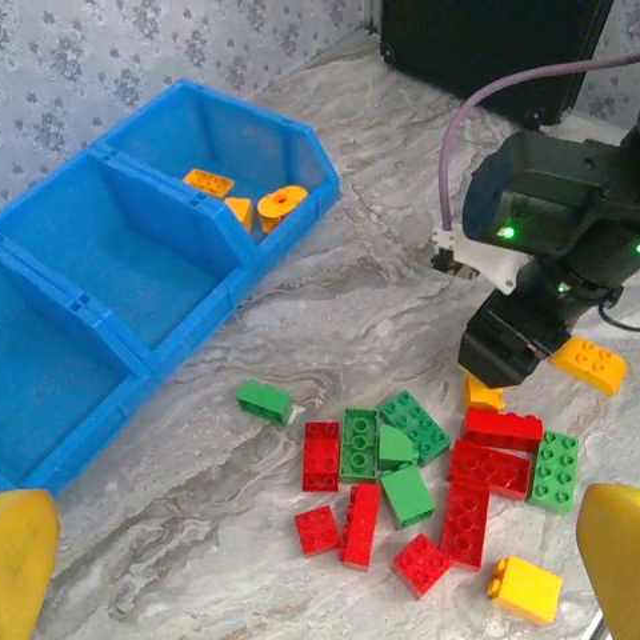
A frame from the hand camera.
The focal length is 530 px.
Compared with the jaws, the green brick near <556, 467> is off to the right.
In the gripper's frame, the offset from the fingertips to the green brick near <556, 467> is 0.206 m right, 0.228 m down and 0.276 m forward.
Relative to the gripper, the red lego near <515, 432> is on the right.
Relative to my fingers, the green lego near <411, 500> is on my right.
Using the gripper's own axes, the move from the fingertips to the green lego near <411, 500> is 0.080 m right, 0.241 m down and 0.250 m forward.
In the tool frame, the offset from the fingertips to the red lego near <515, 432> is 0.174 m right, 0.207 m down and 0.295 m forward.
